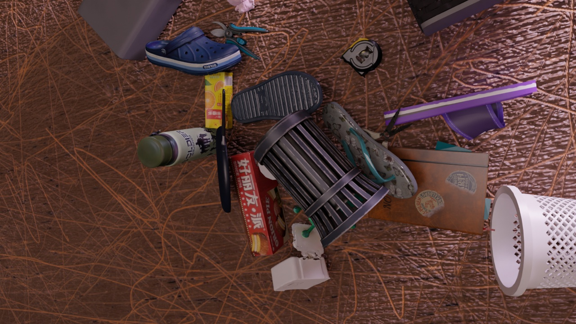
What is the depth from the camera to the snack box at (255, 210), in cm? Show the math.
Opposite edges: (249, 151), (272, 254)
Physical size across the view ≈ 24.5 cm
Apparent size = √((272 - 249)² + (254 - 151)²) = 106 px
Focal length ≈ 410 px
Depth = focal length × physical size / apparent size = 410 × 24.5 / 106 = 94.8 cm
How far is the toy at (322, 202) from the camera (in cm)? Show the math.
Opposite edges: (357, 167), (302, 234)
Physical size across the view ≈ 19.2 cm
Apparent size = √((357 - 302)² + (234 - 167)²) = 87 px
Depth = focal length × physical size / apparent size = 410 × 19.2 / 87 = 90.5 cm
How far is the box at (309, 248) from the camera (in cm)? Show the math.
Opposite edges: (300, 223), (300, 289)
Physical size across the view ≈ 15.2 cm
Apparent size = 289 - 223 = 66 px
Depth = focal length × physical size / apparent size = 410 × 15.2 / 66 = 94.4 cm
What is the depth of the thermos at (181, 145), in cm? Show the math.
Opposite edges: (137, 153), (215, 142)
Physical size across the view ≈ 18.2 cm
Apparent size = √((215 - 137)² + (153 - 142)²) = 79 px
Depth = focal length × physical size / apparent size = 410 × 18.2 / 79 = 94.5 cm
